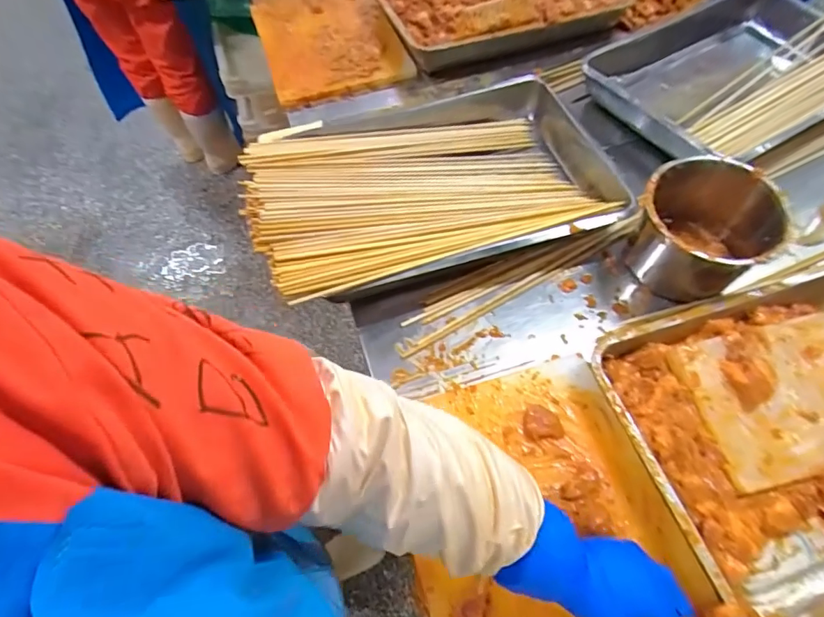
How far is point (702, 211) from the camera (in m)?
0.59
